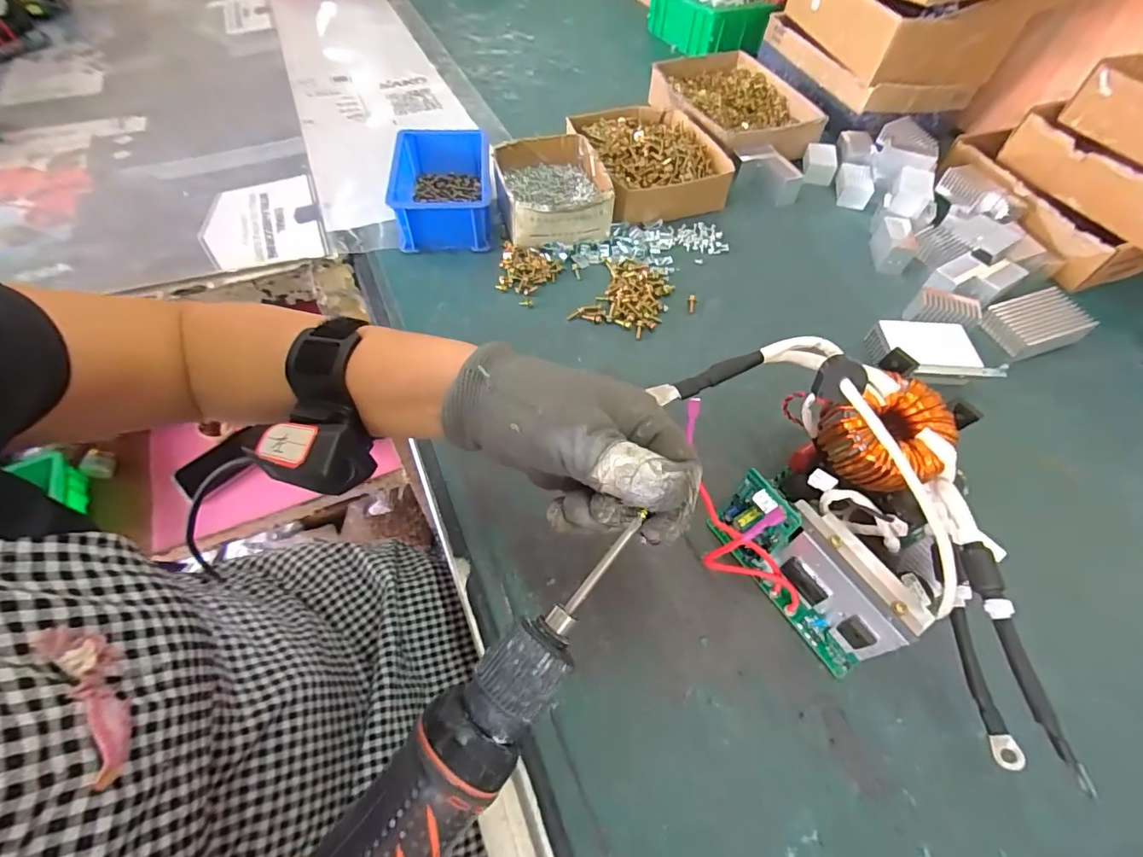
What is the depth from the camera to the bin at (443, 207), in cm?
52.5
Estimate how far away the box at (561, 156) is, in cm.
53.2
